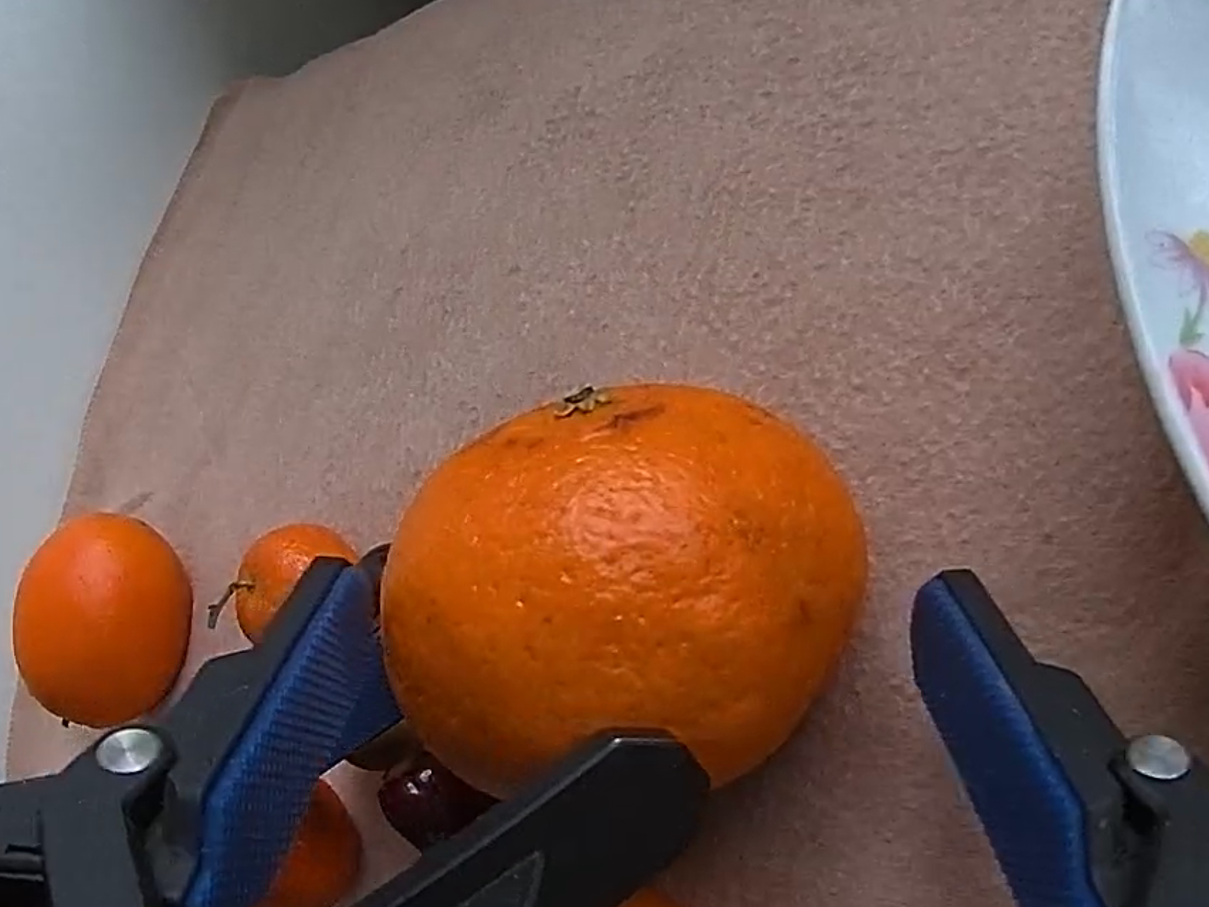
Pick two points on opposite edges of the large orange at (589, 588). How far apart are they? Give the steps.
True span ≈ 6.7 cm
Edge pixels: (381, 598), (865, 576)
Span in pixels = √((865 - 381)² + (598 - 576)²) = 484 px
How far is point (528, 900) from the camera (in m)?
0.075
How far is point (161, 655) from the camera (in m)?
0.244
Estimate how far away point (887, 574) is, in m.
0.136
